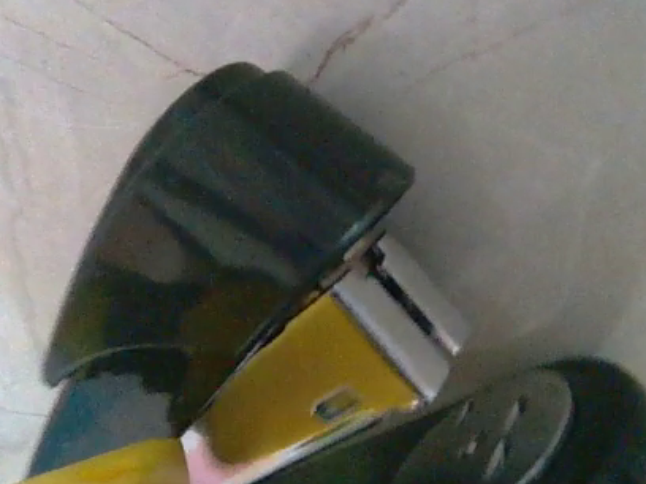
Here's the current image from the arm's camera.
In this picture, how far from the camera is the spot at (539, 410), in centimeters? 7.8 cm
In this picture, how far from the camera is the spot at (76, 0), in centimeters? 9.1 cm
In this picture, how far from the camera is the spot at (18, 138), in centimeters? 11.3 cm
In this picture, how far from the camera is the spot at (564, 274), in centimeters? 7.9 cm
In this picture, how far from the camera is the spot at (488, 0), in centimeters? 6.7 cm
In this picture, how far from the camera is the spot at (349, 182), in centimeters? 6.8 cm
